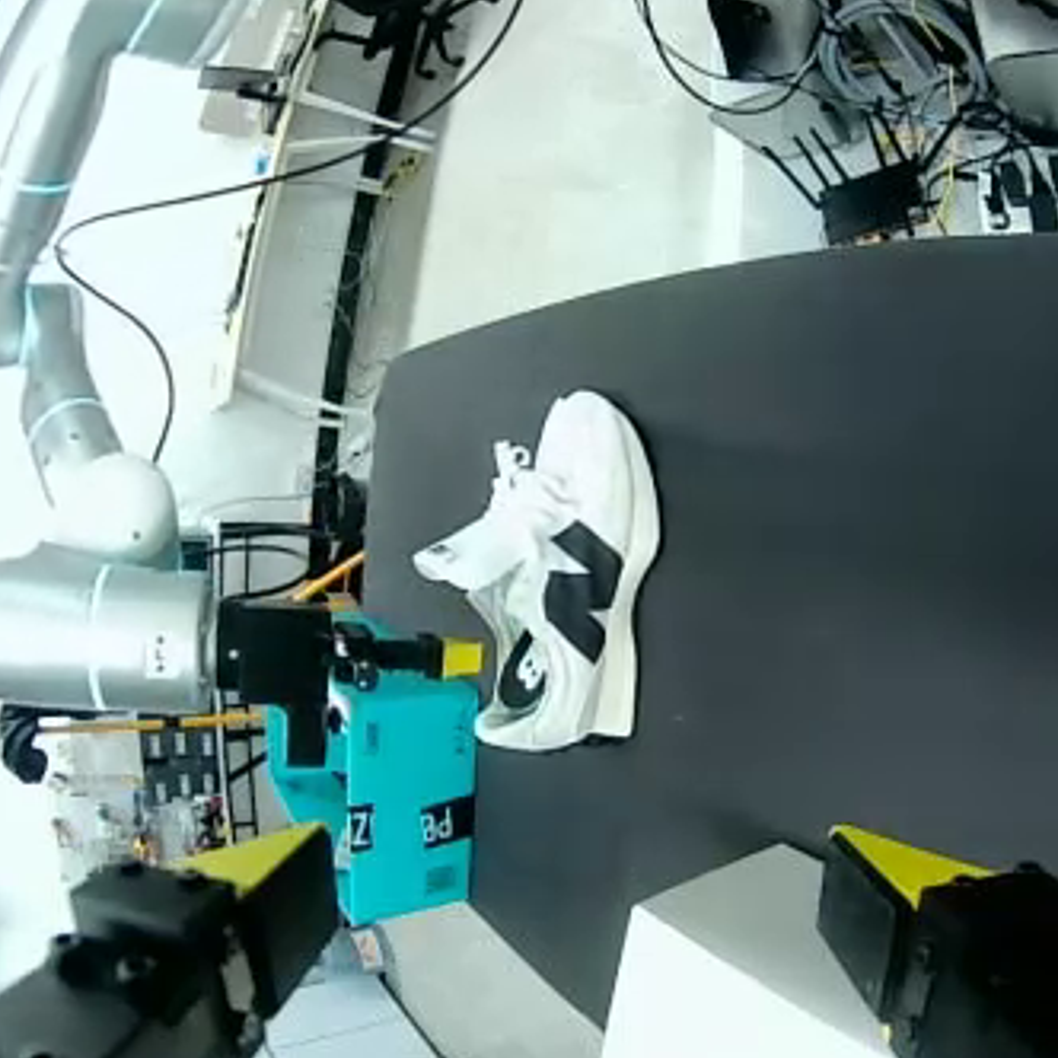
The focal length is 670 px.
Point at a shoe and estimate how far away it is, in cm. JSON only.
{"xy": [562, 572], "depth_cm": 49.5}
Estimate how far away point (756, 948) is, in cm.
29.8
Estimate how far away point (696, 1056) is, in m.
0.296
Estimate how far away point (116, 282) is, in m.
2.449
